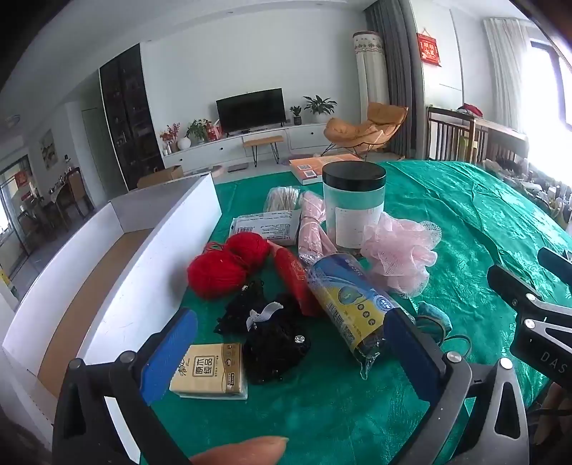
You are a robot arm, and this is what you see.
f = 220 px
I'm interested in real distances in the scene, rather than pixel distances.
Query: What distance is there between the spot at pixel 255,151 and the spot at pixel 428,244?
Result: 9.1ft.
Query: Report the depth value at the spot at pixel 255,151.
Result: 8.6ft.
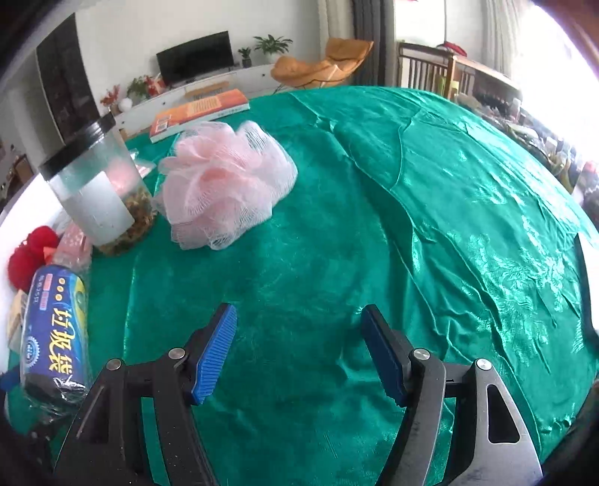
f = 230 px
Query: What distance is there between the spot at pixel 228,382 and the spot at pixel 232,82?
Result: 9.3ft.
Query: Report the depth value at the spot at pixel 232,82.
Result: 6.7ft.
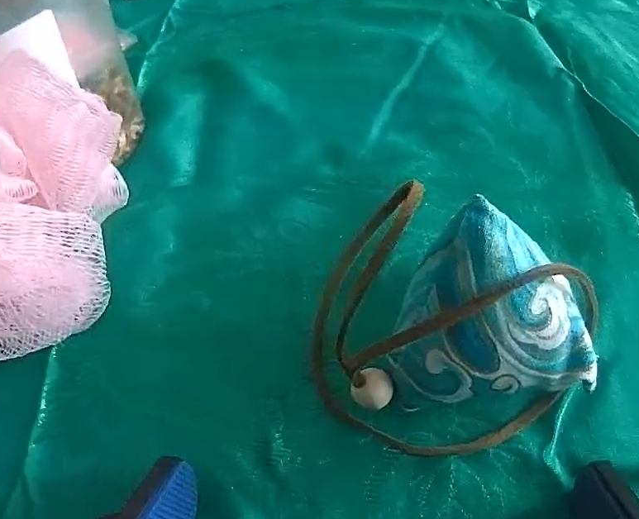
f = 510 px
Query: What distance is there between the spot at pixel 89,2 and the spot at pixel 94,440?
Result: 0.5ft.
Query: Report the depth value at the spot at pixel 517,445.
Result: 0.4ft.
